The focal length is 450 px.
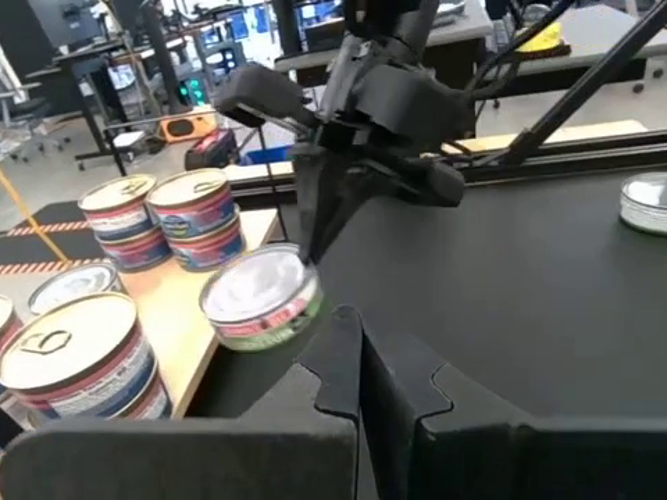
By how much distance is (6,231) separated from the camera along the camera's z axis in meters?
3.10

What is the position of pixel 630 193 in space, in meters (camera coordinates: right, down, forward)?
(0.327, -0.062, 0.509)

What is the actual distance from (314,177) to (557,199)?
40.1cm

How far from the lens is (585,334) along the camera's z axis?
0.38 metres

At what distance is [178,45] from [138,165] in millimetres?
1578

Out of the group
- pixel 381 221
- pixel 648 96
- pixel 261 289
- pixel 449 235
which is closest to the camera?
pixel 261 289

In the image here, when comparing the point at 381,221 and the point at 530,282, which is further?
the point at 381,221

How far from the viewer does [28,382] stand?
9.68 inches

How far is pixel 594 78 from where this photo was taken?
0.59 metres

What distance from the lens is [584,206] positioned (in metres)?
0.56

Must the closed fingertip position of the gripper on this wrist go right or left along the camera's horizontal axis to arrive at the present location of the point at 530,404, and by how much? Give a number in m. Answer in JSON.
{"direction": "right", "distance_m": 0.138}

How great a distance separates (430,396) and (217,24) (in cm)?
542.6

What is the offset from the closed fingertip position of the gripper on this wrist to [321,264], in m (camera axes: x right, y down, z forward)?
(-0.020, -0.003, 0.428)

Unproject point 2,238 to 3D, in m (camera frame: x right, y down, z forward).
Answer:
(-2.319, -0.083, 3.011)

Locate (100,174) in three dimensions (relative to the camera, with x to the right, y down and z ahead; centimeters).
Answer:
(-202.0, -65.6, 379.7)

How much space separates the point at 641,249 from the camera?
0.47 m

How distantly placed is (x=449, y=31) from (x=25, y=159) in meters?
5.32

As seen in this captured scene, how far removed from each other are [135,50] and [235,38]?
137.0 cm

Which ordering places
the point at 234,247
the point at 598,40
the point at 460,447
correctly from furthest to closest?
the point at 598,40
the point at 234,247
the point at 460,447

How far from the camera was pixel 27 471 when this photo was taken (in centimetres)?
3.4

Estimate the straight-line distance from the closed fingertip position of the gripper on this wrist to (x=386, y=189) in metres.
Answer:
0.23

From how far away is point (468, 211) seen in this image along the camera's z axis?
58.9cm

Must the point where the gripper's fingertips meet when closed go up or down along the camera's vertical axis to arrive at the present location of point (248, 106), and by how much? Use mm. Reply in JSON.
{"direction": "up", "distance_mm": 106}

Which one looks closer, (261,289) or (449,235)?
(261,289)

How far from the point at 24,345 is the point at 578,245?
0.51 meters

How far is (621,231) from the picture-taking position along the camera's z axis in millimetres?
499

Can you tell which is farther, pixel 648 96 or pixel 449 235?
pixel 648 96
